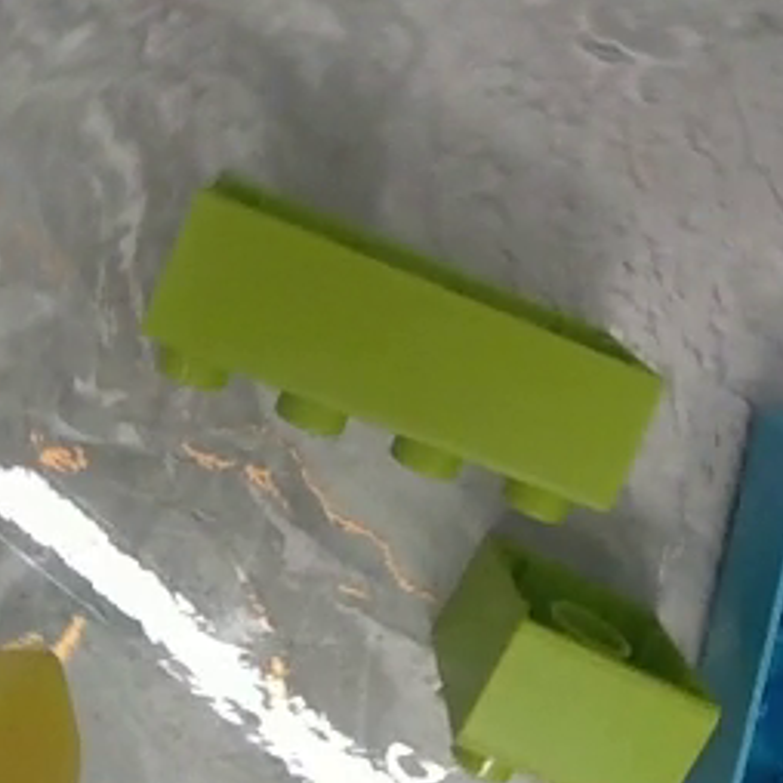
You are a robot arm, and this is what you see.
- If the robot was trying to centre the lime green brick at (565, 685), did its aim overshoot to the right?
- No.
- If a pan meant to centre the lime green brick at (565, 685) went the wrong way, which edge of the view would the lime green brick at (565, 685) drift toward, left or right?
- Right.
